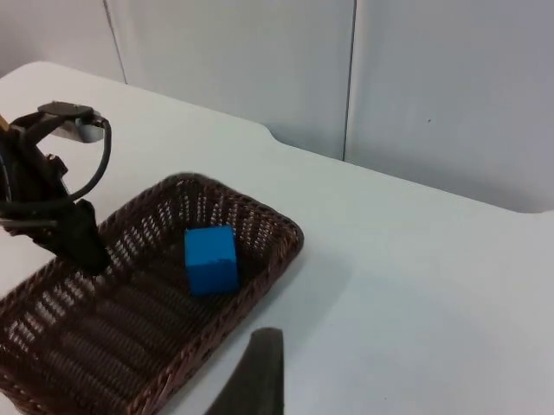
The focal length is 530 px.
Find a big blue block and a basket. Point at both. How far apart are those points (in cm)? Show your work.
Big blue block: pixel (210, 257), depth ≈ 51.9 cm
Basket: pixel (108, 343), depth ≈ 51.7 cm
Offset across the image ≈ 13.0 cm
Depth offset = 51.9 - 51.7 = 0.2 cm
Distance = √(offset across the image² + depth offset²) = √(13.0² + 0.2²) = 13.0 cm
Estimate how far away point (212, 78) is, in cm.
78.7
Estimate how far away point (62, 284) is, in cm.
52.7
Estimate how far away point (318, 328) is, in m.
0.539
